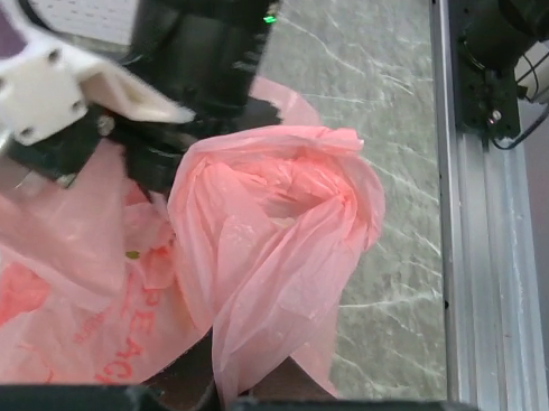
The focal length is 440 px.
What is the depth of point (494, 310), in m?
0.401
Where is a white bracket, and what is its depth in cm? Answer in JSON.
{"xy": [30, 92], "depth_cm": 11.1}
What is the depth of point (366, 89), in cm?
44.0
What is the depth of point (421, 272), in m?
0.398
